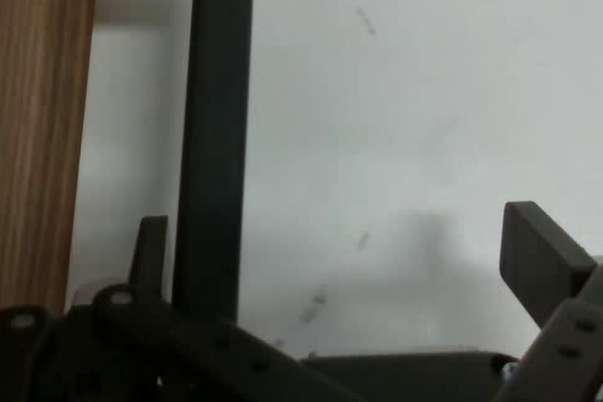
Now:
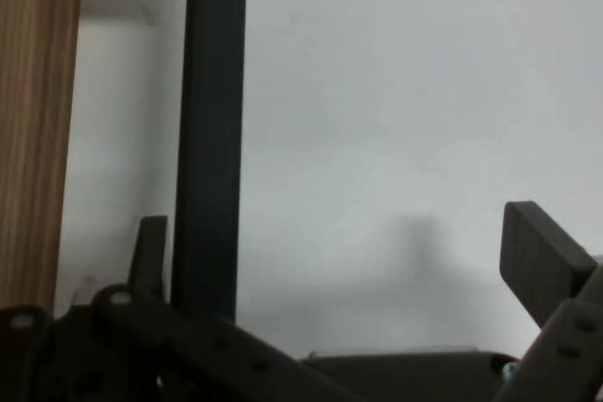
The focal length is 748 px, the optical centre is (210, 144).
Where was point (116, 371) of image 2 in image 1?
moved
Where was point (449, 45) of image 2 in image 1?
out of view
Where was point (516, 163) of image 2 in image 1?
out of view
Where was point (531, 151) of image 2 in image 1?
out of view
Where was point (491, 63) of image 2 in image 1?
out of view
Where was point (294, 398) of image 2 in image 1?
on the gripper
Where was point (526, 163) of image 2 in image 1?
out of view
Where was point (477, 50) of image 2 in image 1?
out of view
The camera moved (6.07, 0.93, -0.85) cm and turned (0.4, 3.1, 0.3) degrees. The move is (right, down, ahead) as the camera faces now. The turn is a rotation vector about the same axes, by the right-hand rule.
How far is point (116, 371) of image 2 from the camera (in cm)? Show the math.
Match in image 1: it moved, so can't triangulate
Depth by eye ≈ 12.4 cm
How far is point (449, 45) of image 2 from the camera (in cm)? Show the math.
Match in image 1: out of view, so can't triangulate
Depth by eye ≈ 24.2 cm
